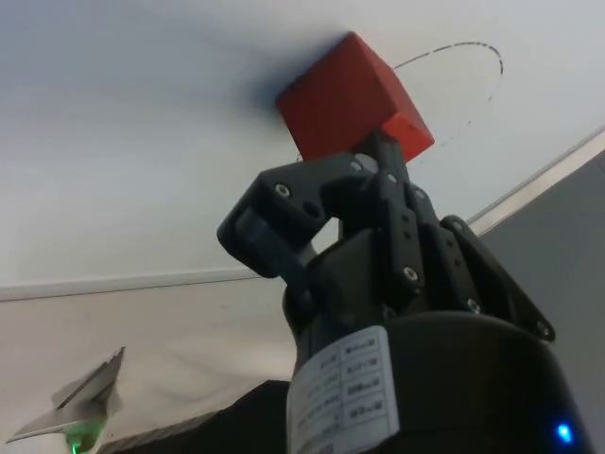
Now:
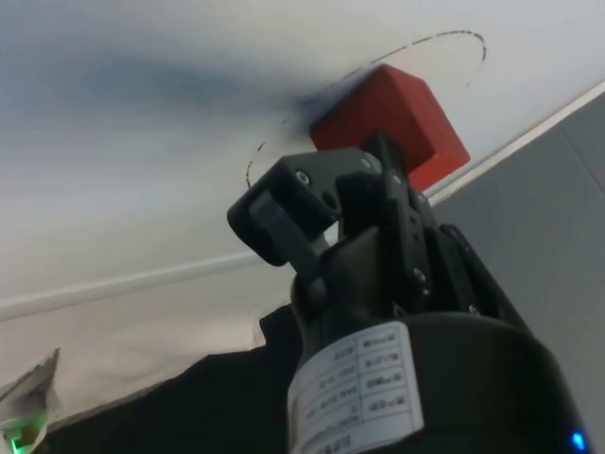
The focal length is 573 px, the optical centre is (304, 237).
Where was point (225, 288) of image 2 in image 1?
[274, 303]
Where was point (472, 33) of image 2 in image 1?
[487, 46]
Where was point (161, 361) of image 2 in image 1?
[213, 384]
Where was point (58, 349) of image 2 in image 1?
[123, 348]
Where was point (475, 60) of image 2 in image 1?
[493, 73]
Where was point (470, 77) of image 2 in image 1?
[491, 90]
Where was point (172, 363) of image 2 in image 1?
[224, 389]
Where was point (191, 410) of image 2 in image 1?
[240, 442]
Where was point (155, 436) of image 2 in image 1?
out of view
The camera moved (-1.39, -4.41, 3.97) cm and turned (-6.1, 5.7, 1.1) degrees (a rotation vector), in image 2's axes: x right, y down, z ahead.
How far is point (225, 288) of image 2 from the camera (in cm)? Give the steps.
Same point in image 1: (274, 303)
Lens distortion: small
Without the rotation = (274, 303) rotated by (6.1, -5.7, -1.1) degrees = (217, 243)
Disparity in y = 243 − 288 = -45 px
Pixels from centre = 243 − 237 = 6 px
Depth = (focal length × move down − pixels from centre × move ahead) ÷ disparity = (573 × (-4.41) − 6 × 3.97) ÷ (-45) = (-2526.93 − 23.82) ÷ (-45) = -2550.75 ÷ (-45) = 56.7 cm
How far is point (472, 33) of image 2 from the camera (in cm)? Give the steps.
Same point in image 1: (487, 46)
Lens distortion: small
Without the rotation = (487, 46) rotated by (6.1, -5.7, -1.1) degrees = (428, -21)
Disparity in y = -21 − 33 = -54 px
Pixels from centre = -21 − 237 = -258 px
Depth = (focal length × move down − pixels from centre × move ahead) ÷ disparity = (573 × (-4.41) − (-258) × 3.97) ÷ (-54) = (-2526.93 − (-1024.26)) ÷ (-54) = -1502.67 ÷ (-54) = 27.8 cm
